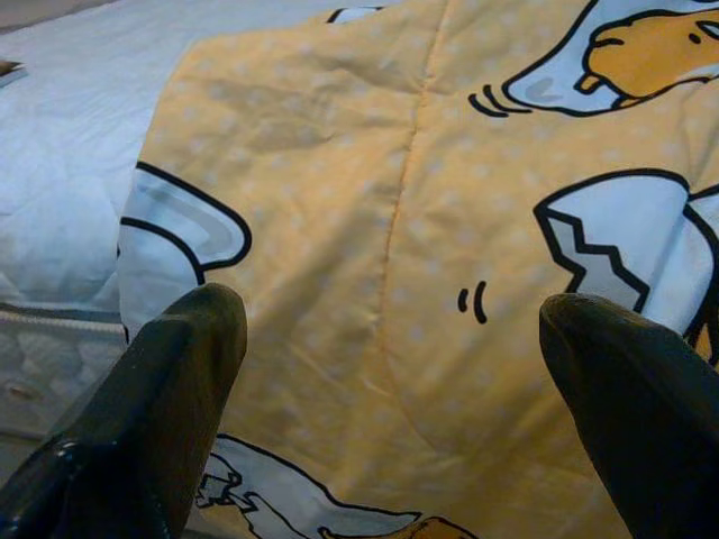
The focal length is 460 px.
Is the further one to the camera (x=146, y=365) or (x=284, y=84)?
(x=284, y=84)

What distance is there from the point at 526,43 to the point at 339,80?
0.475ft

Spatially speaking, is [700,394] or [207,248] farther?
[207,248]

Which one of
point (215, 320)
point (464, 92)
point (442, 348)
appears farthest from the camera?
point (464, 92)

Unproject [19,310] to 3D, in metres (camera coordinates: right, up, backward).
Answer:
(-0.272, -0.040, -0.373)

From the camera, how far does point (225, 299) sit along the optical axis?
0.094 meters

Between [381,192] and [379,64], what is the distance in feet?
0.342

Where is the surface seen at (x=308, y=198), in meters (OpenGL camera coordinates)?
(-0.029, 0.042, -0.298)

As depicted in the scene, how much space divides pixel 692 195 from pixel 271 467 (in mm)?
363

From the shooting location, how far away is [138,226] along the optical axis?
33.2cm

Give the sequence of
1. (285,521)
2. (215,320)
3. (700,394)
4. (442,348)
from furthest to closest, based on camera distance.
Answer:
1. (285,521)
2. (442,348)
3. (215,320)
4. (700,394)

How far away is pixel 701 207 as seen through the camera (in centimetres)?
25.0

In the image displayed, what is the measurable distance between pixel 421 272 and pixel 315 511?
0.818 feet

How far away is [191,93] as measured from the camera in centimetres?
33.5

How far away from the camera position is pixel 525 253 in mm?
248

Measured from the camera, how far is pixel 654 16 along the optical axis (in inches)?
13.90

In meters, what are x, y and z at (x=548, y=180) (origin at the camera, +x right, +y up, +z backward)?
(0.117, 0.049, -0.267)

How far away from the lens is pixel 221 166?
32.0cm

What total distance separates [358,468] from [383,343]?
11.1cm

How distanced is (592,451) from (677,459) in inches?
0.91

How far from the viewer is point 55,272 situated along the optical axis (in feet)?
1.206

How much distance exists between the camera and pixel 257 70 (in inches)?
12.90

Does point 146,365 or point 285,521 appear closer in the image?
point 146,365
